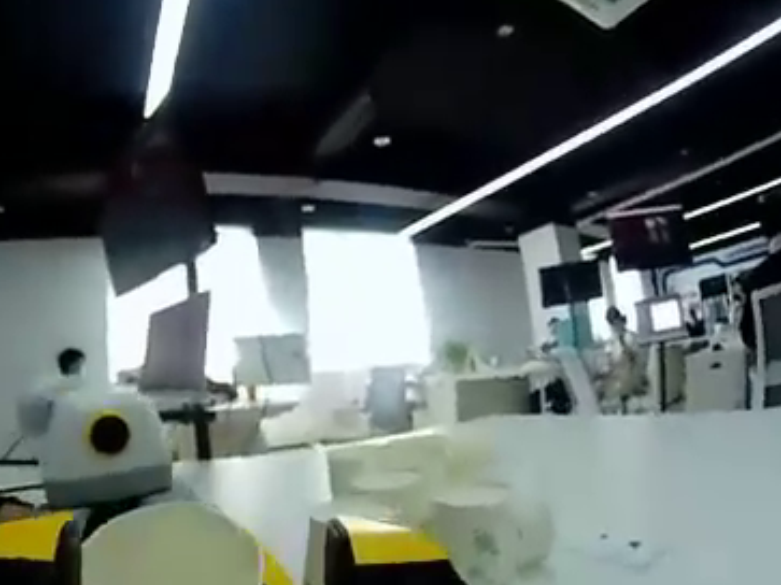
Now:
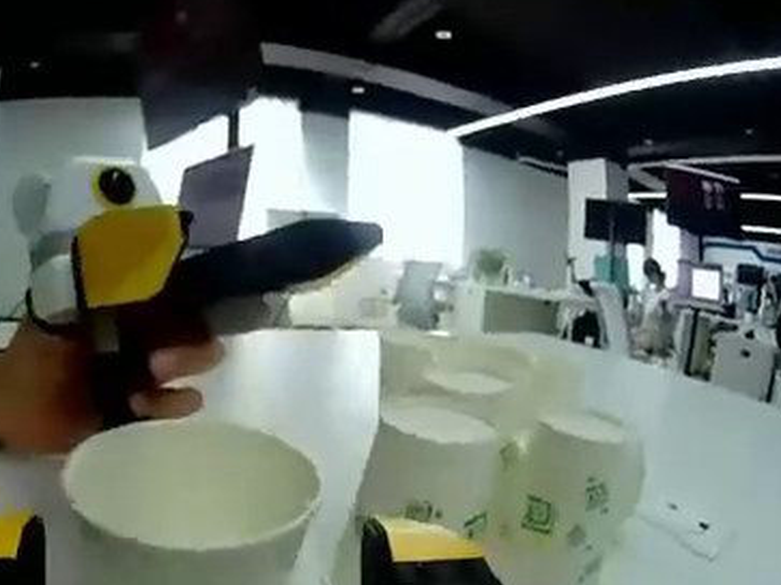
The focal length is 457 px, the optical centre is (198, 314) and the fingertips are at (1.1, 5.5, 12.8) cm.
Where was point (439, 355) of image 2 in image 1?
[372, 462]
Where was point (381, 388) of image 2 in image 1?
[331, 495]
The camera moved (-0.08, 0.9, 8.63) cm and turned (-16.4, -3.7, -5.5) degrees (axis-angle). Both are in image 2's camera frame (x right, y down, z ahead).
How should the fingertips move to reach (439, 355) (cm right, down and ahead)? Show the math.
Match in image 1: (372, 462)
Lens distortion: too large to triangulate
Depth by eye ~ 28.5 cm
Right of the camera ~ 16.7 cm
Down from the camera ~ 2.9 cm
Offset = (right, down, depth) - fingertips = (16.7, 2.9, 28.5) - (1.1, 5.5, 12.8) = (15.6, -2.6, 15.7) cm
Between the fingers? no
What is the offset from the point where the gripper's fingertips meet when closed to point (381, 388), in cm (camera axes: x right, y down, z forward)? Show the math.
Match in image 1: (331, 495)
Lens distortion: significant, but it mostly cancels in the depth
With the camera's turn undone = (331, 495) rotated by (16.4, 3.7, 5.5) degrees = (342, 370)
Disparity in x = 342 - 381 = -39 px
Pixels from centre = 342 - 198 = 144 px
Depth = (focal length * move right - pixels from centre * move ahead) / disparity = (457 * (-0.08) - 144 * 8.63) / (-39) = (-36.56 - 1242.72) / (-39) = -1279.28 / (-39) = 32.8 cm
Right of the camera ~ 14.1 cm
Down from the camera ~ 5.7 cm
Offset = (right, down, depth) - fingertips = (14.1, 5.7, 32.8) - (1.1, 5.5, 12.8) = (13.0, 0.2, 20.0) cm
Between the fingers? no
